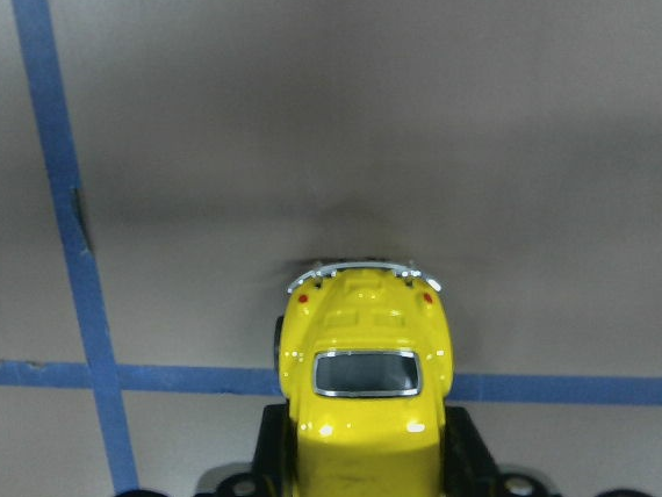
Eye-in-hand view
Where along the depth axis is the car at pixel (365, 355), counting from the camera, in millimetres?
Roughly 129 mm.
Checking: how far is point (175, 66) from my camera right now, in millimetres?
Roughly 144 mm from the viewpoint.
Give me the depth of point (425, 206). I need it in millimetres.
Depth: 151 mm.
